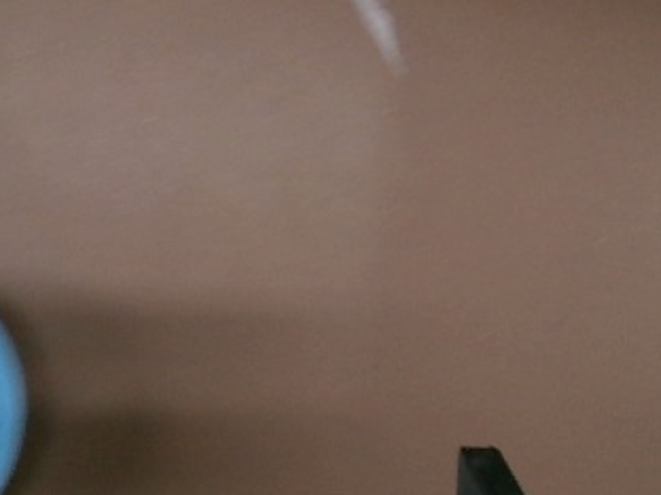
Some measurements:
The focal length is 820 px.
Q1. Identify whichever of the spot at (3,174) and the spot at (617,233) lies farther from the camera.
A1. The spot at (617,233)

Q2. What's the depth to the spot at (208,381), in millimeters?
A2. 411 millimeters

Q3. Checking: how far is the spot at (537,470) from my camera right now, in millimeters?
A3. 460 millimeters

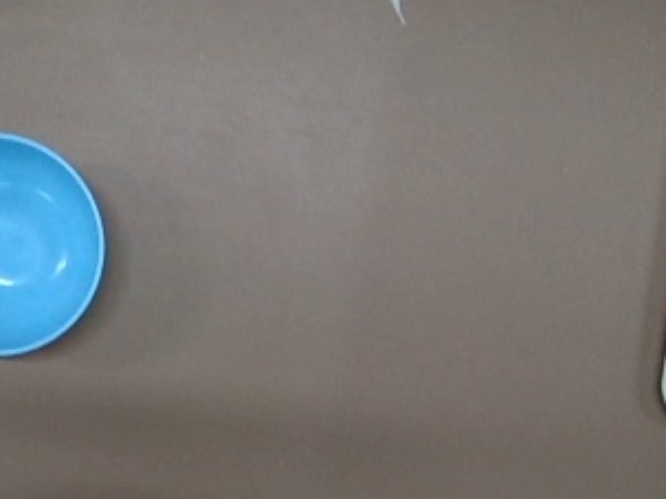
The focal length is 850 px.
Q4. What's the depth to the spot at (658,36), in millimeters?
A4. 613 millimeters

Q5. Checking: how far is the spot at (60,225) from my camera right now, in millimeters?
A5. 535 millimeters

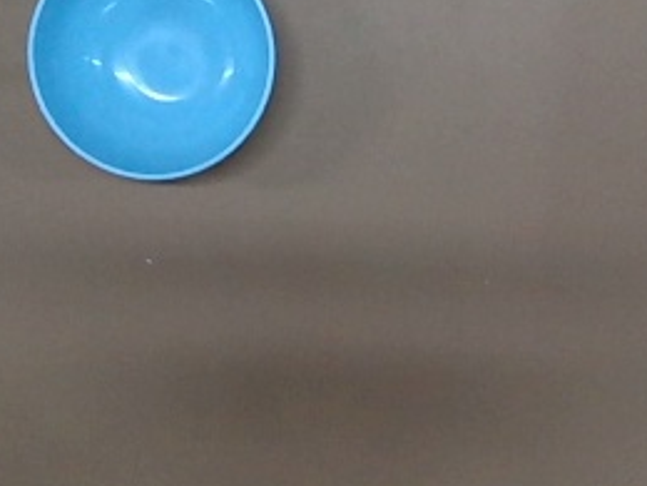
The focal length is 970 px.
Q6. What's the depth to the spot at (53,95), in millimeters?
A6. 541 millimeters

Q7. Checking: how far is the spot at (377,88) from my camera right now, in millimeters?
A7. 572 millimeters

